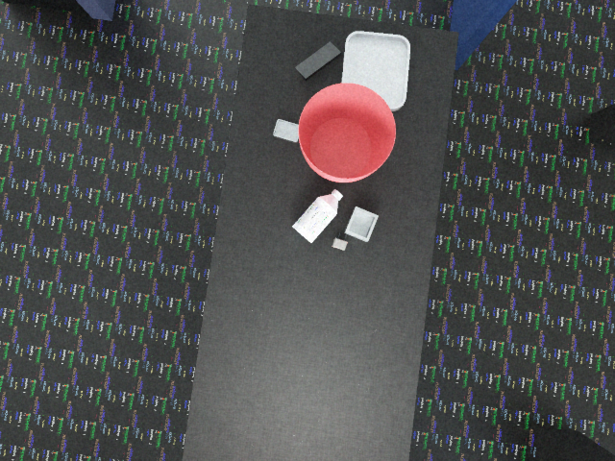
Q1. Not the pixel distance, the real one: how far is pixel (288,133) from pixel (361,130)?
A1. Roughly 20.7 cm

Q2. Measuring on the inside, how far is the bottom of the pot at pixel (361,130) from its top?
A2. Roughly 15.3 cm

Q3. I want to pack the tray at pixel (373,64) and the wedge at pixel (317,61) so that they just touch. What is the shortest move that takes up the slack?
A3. Roughly 0.9 cm

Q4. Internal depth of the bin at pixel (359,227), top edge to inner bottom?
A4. Roughly 2.9 cm

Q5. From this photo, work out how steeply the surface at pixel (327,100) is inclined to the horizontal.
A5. Roughly 82 degrees

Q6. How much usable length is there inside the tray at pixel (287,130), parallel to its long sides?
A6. Roughly 6.6 cm

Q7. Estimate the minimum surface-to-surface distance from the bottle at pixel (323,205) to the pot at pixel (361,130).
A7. Roughly 2.2 cm

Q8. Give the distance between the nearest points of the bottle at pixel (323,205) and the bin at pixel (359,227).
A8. Roughly 3.9 cm

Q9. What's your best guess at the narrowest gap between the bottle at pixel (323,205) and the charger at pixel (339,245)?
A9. Roughly 4.1 cm

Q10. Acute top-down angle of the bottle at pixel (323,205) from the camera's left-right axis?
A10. Roughly 49 degrees

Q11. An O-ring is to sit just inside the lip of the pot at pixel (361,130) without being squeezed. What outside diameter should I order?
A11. Roughly 23.2 cm

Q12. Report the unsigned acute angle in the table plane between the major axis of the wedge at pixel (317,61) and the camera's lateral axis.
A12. Roughly 37 degrees

